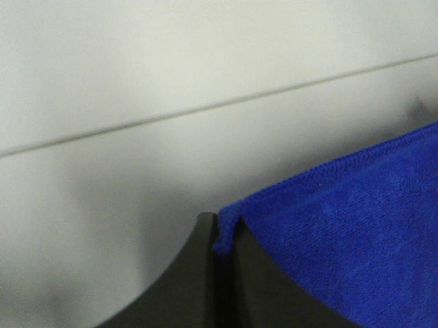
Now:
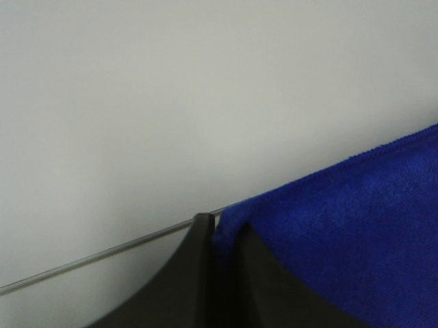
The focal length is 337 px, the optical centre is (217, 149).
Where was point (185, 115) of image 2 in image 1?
[143, 21]
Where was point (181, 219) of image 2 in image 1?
[136, 118]
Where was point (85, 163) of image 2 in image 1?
[44, 54]
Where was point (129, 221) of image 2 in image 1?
[88, 113]
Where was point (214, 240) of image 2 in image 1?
on the gripper
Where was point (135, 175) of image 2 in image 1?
[94, 72]
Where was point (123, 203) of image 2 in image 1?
[83, 97]
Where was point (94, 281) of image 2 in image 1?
[57, 159]
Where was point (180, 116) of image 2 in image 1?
[139, 21]
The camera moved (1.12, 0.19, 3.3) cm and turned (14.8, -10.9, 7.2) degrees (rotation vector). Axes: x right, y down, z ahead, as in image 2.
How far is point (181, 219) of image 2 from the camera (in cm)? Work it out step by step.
Match in image 1: (136, 118)
Lens distortion: small
With the camera's turn undone = (136, 118) rotated by (-14.8, 10.9, -7.2) degrees = (203, 212)
Shift in x = 203 - 181 = 22 px
Pixels from centre = 203 - 217 = -14 px
Depth = (focal length * move right - pixels from centre * move ahead) / shift = (337 * 1.12 - (-14) * 3.3) / 22 = (377.44 - (-46.2)) / 22 = 423.64 / 22 = 19.3 cm
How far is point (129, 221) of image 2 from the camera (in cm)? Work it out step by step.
Match in image 1: (88, 113)
Lens distortion: small
With the camera's turn undone = (88, 113) rotated by (-14.8, 10.9, -7.2) degrees = (159, 212)
Shift in x = 159 - 129 = 30 px
Pixels from centre = 159 - 217 = -58 px
Depth = (focal length * move right - pixels from centre * move ahead) / shift = (337 * 1.12 - (-58) * 3.3) / 30 = (377.44 - (-191.4)) / 30 = 568.84 / 30 = 19.0 cm
